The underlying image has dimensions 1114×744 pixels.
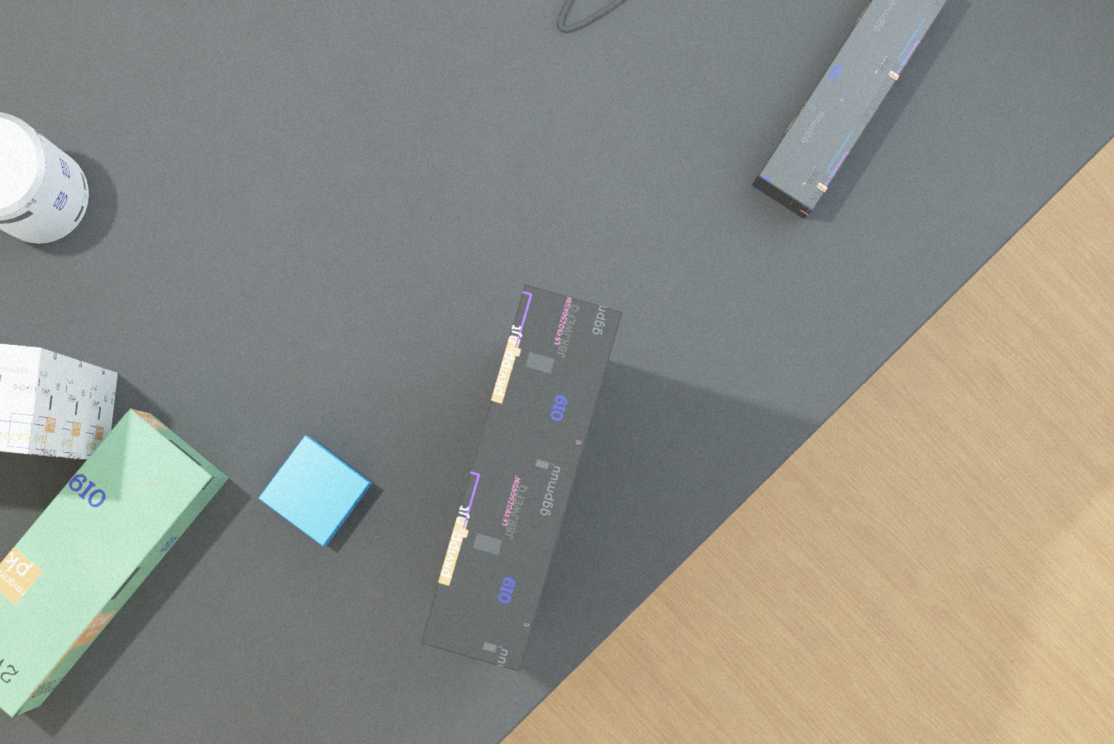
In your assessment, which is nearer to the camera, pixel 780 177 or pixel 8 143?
pixel 8 143

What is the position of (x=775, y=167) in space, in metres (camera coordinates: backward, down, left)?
(-1.225, -0.137, -0.146)

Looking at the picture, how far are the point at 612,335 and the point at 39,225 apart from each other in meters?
0.439

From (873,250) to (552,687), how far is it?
37.0 cm

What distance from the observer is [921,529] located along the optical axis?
6.223 feet

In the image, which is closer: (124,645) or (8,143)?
(8,143)

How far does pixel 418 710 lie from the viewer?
1.231 metres

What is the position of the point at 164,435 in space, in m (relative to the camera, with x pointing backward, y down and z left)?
(-1.185, 0.041, 0.254)

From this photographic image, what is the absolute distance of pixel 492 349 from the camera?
1.250 metres

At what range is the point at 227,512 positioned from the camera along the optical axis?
1.238m

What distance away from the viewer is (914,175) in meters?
1.264

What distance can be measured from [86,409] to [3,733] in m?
0.237

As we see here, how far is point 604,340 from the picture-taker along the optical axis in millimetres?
955

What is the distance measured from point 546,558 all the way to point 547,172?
390 millimetres

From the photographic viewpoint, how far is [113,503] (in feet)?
3.834

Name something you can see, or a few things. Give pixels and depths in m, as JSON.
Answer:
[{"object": "box", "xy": [521, 478], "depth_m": 0.949}]

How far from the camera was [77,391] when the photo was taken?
3.736 feet

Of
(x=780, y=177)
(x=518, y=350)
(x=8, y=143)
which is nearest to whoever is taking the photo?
(x=518, y=350)
